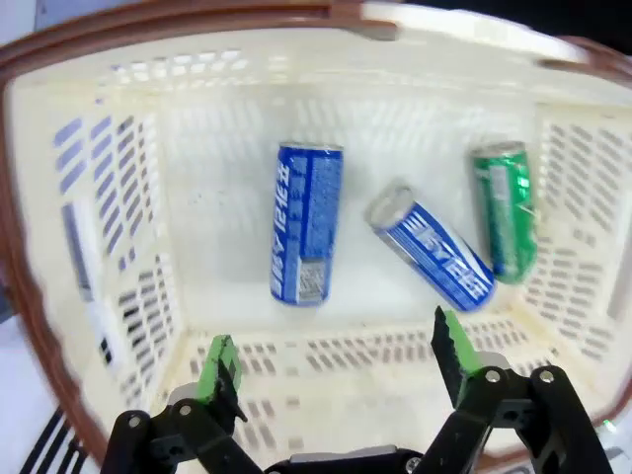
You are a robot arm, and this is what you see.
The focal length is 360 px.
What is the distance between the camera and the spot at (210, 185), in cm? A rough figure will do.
about 30cm
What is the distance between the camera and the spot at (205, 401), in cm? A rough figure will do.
about 10cm
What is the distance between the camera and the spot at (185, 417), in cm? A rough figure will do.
about 9cm
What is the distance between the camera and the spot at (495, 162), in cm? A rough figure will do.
about 28cm
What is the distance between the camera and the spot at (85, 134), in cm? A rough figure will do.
about 16cm
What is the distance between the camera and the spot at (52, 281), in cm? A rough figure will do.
about 13cm
